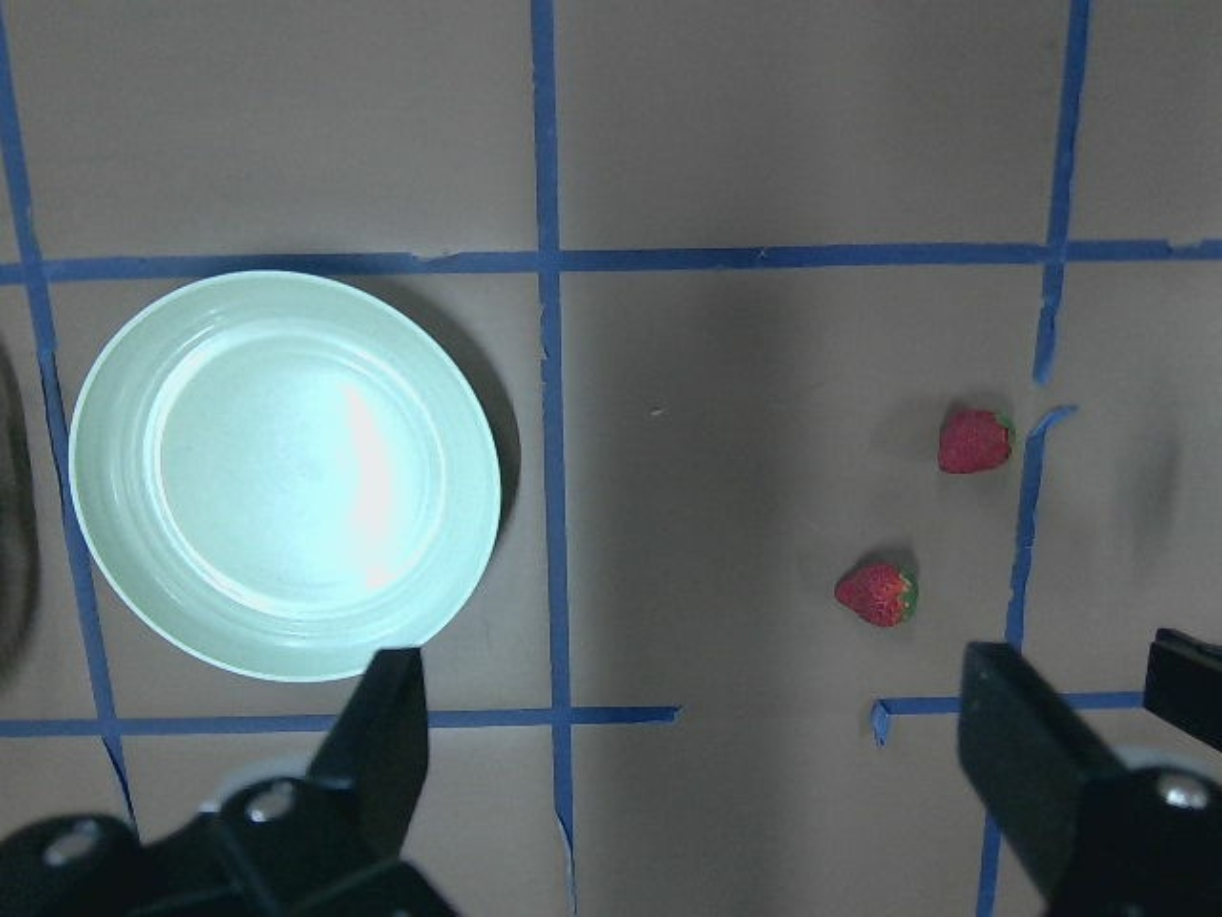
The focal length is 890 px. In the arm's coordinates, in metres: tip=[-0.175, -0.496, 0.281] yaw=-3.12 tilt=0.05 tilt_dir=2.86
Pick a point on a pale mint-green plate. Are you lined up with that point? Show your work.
Pale mint-green plate: at (287, 472)
Spot straight below the gripper: (638, 407)
Gap right in the picture ≈ -0.173 m
Gap up in the picture ≈ -0.029 m
Picture right, in the arm's axes = (cos(yaw), sin(yaw)) = (cos(-3.12), sin(-3.12)) = (-1.000, -0.022)
Picture up, in the arm's axes = (-sin(yaw), cos(yaw)) = (0.022, -1.000)
Move = gap right × picture right + gap up × picture up = -0.173 × (-1.000, -0.022) + (-0.029) × (0.022, -1.000) = (0.172, 0.033) m
Goal = tip + move = (-0.175, -0.496) + (0.172, 0.033) = (-0.003, -0.463) m
Length of the move = √(0.172² + 0.033²) = 0.175 m
Lined up (within 0.02 m)? 0.175 ≥ 0.02, so no
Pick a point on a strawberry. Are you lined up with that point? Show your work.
Strawberry: at (881, 593)
Spot straight below the gripper: (638, 407)
Gap right in the picture ≈ 0.116 m
Gap up in the picture ≈ -0.091 m
Picture right, in the arm's axes = (cos(yaw), sin(yaw)) = (cos(-3.12), sin(-3.12)) = (-1.000, -0.022)
Picture up, in the arm's axes = (-sin(yaw), cos(yaw)) = (0.022, -1.000)
Move = gap right × picture right + gap up × picture up = 0.116 × (-1.000, -0.022) + (-0.091) × (0.022, -1.000) = (-0.118, 0.088) m
Goal = tip + move = (-0.175, -0.496) + (-0.118, 0.088) = (-0.293, -0.408) m
Length of the move = √((-0.118)² + 0.088²) = 0.147 m
Lined up (within 0.02 m)? 0.147 ≥ 0.02, so no
